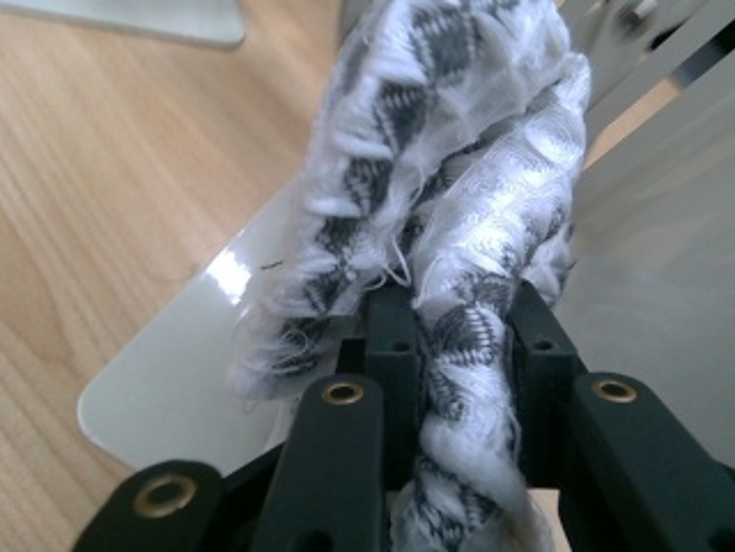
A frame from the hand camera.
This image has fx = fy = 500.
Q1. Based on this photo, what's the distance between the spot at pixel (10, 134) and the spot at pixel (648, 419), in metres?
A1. 0.162 meters

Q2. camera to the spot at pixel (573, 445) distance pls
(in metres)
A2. 0.071 meters

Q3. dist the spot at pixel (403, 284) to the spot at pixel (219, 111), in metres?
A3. 0.112 meters

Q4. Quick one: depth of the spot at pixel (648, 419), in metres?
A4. 0.061 meters

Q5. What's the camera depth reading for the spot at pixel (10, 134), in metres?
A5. 0.139 meters

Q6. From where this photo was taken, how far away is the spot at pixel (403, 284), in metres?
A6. 0.095 meters

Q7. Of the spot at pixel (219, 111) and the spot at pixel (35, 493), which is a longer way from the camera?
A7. The spot at pixel (219, 111)

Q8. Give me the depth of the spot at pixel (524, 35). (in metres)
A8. 0.089 meters

